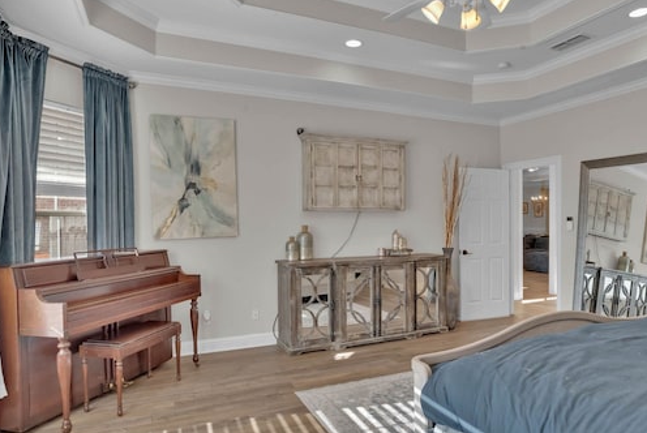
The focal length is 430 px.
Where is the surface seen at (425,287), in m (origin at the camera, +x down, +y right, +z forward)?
(0.80, 1.16, 4.73)

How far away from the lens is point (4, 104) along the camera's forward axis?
2.98 metres

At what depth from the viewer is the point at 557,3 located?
136 inches

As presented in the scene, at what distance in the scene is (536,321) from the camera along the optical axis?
6.93 feet

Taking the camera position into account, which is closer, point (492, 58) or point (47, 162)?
point (47, 162)

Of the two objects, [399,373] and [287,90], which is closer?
[399,373]

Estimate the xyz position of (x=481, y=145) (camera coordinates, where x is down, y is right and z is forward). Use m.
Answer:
(-0.95, 2.13, 5.61)

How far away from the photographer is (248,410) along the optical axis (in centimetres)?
296

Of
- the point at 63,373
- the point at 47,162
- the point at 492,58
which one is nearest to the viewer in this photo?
the point at 63,373

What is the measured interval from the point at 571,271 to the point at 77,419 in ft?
15.7

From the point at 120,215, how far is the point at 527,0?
12.8ft

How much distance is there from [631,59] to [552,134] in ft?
4.84

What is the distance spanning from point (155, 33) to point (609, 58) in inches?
157

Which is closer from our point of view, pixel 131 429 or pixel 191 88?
pixel 131 429

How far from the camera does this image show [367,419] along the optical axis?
8.91ft

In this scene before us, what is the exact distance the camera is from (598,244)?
14.4 feet

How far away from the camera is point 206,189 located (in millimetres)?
4299

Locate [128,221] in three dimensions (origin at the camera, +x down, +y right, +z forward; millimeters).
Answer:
(44, -1703, 3946)

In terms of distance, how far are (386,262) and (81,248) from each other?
9.08 feet

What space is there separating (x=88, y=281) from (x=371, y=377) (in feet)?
7.30

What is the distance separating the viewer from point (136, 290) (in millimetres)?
3421

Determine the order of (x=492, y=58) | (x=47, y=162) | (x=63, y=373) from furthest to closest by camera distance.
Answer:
(x=492, y=58) → (x=47, y=162) → (x=63, y=373)

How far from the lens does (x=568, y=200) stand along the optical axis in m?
4.75
